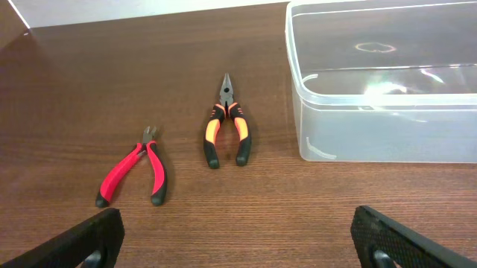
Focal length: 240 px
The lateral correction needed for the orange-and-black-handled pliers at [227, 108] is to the left.
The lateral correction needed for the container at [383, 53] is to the right.
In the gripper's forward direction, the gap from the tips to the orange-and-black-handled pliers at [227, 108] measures 22 cm.
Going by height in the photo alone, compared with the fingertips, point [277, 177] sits higher.
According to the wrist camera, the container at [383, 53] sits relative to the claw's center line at 3 cm up.
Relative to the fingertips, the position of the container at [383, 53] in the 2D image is higher.
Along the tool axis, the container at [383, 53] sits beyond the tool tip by 26 cm.
